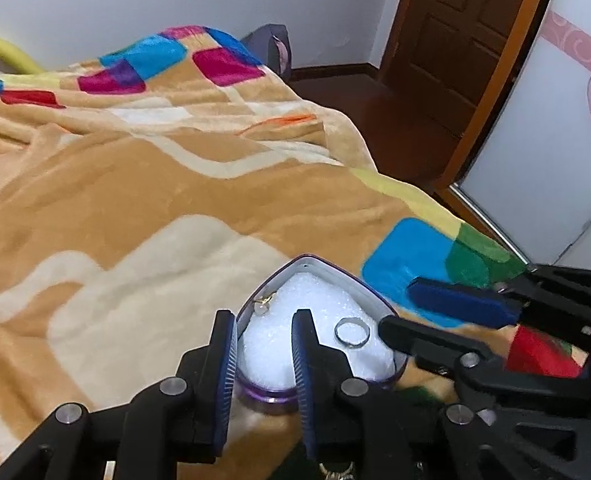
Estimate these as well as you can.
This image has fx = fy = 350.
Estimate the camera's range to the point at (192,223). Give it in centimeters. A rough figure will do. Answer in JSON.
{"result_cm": 25}
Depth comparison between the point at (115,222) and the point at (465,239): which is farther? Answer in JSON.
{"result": "point at (465,239)"}
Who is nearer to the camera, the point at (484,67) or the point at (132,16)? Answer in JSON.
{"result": "point at (132,16)"}
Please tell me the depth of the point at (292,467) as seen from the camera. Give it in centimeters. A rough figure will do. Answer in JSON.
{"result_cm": 16}
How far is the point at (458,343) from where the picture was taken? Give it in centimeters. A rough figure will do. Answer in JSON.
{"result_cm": 13}
